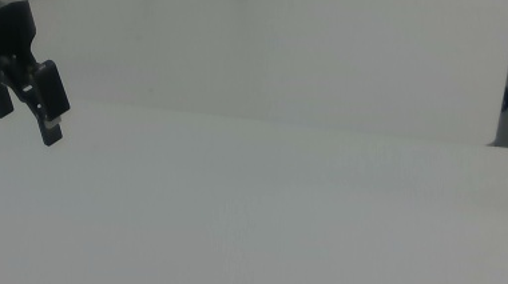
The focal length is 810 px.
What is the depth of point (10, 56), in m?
0.826
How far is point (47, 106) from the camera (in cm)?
82.5
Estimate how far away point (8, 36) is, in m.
0.805
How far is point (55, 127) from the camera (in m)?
0.865
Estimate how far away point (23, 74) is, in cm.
82.9
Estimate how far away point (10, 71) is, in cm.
84.4
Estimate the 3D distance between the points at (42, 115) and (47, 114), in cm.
1.7
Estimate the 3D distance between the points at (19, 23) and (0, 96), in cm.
14.1
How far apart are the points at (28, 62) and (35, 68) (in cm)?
2.4
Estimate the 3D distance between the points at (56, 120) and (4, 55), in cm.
9.3
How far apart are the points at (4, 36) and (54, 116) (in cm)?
9.5
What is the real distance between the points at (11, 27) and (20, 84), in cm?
7.0
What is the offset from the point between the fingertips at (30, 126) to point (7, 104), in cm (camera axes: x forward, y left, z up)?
2.3, 3.0, 2.5
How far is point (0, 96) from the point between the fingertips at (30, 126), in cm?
5.0
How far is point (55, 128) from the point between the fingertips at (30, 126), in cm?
6.0
